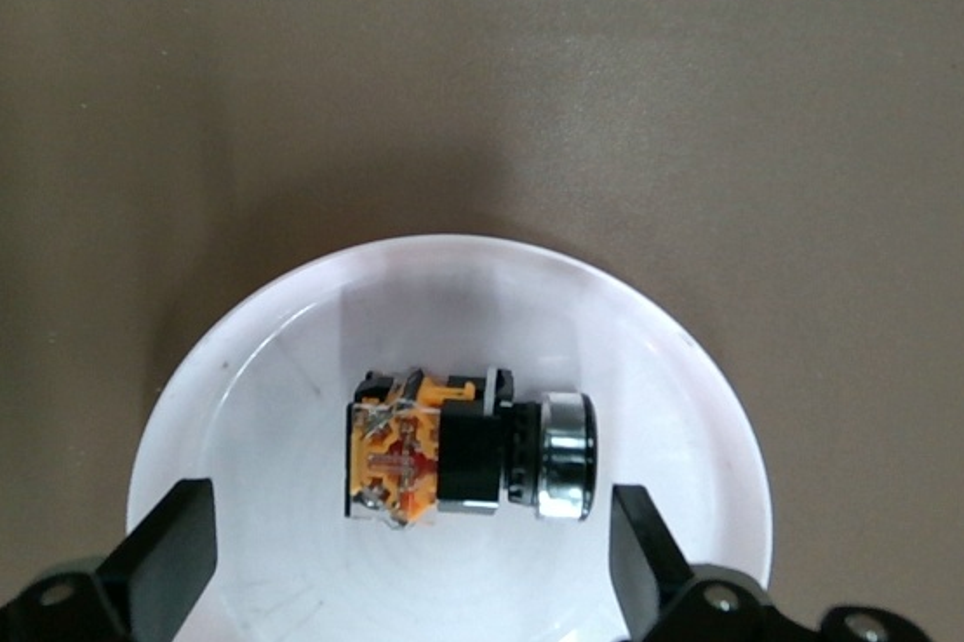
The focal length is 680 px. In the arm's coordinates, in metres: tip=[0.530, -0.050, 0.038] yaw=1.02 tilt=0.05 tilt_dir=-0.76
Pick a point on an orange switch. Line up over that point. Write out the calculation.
Orange switch: at (463, 444)
Spot straight below the gripper: (422, 473)
Error right in the image: about 0.011 m
Error up in the image: about 0.009 m
Image right, in the arm's axes = (cos(yaw), sin(yaw)) = (cos(1.02), sin(1.02)) = (0.523, 0.852)
Image up, in the arm's axes = (-sin(yaw), cos(yaw)) = (-0.852, 0.523)
Move = error right * image right + error up * image up = 0.011 * (0.523, 0.852) + 0.009 * (-0.852, 0.523) = (-0.002, 0.014) m
Goal = tip + move = (0.530, -0.050) + (-0.002, 0.014) = (0.528, -0.036) m
Length of the move = sqrt((-0.002)^2 + 0.014^2) = 0.014 m
Lined up before moving (within 0.02 m)? 0.014 < 0.02, so yes
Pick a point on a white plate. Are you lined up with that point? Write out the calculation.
White plate: at (669, 357)
Spot straight below the gripper: (422, 473)
Error right in the image: about 0.068 m
Error up in the image: about 0.027 m
Image right, in the arm's axes = (cos(yaw), sin(yaw)) = (cos(1.02), sin(1.02)) = (0.523, 0.852)
Image up, in the arm's axes = (-sin(yaw), cos(yaw)) = (-0.852, 0.523)
Move = error right * image right + error up * image up = 0.068 * (0.523, 0.852) + 0.027 * (-0.852, 0.523) = (0.013, 0.072) m
Goal = tip + move = (0.530, -0.050) + (0.013, 0.072) = (0.543, 0.022) m
Length of the move = sqrt(0.013^2 + 0.072^2) = 0.073 m
Lined up (within 0.02 m)? 0.073 >= 0.02, so no
